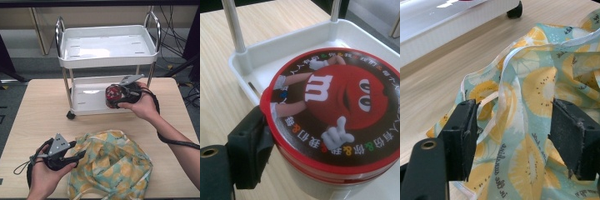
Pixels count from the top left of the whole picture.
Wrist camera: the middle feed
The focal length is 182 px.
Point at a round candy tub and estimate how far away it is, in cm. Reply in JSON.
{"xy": [341, 109], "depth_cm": 7.6}
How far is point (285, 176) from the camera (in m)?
0.21
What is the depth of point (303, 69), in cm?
8.9
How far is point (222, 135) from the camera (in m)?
0.24
